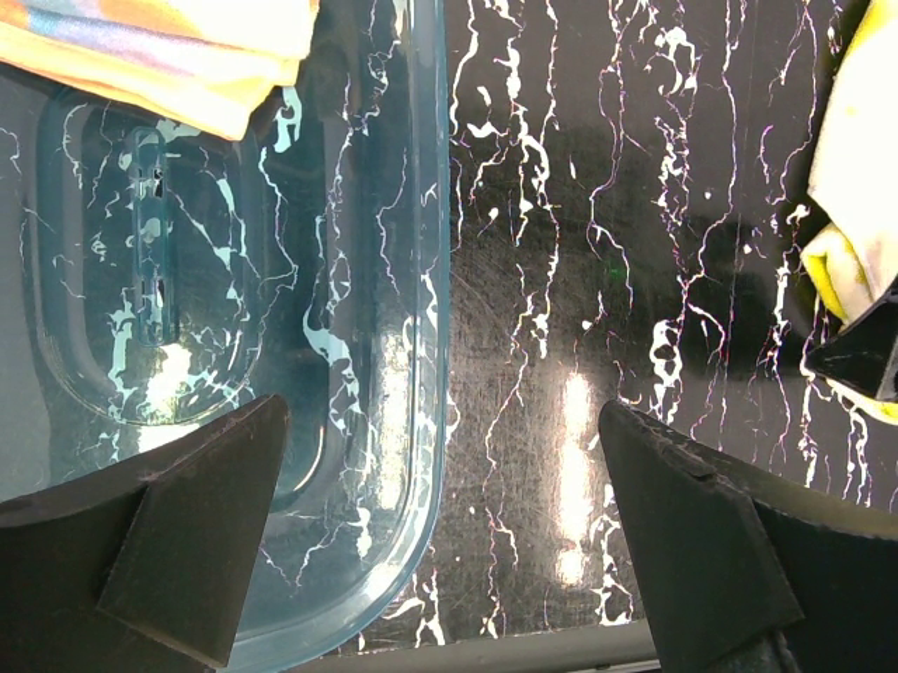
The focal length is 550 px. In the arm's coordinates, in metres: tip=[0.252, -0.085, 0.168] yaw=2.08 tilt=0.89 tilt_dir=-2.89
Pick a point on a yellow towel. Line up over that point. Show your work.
Yellow towel: pixel (198, 62)
Spot straight below the gripper: (360, 370)
Error right in the image ≈ -0.079 m
Error up in the image ≈ 0.143 m
Image right, in the arm's axes = (cos(yaw), sin(yaw)) = (cos(2.08), sin(2.08)) = (-0.487, 0.873)
Image up, in the arm's axes = (-sin(yaw), cos(yaw)) = (-0.873, -0.487)
Move = error right × image right + error up × image up = -0.079 × (-0.487, 0.873) + 0.143 × (-0.873, -0.487) = (-0.086, -0.139) m
New position = tip + move = (0.252, -0.085) + (-0.086, -0.139) = (0.166, -0.224) m
Length of the move = √((-0.086)² + (-0.139)²) = 0.163 m
Lined up already (within 0.02 m)? 0.163 ≥ 0.02, so no
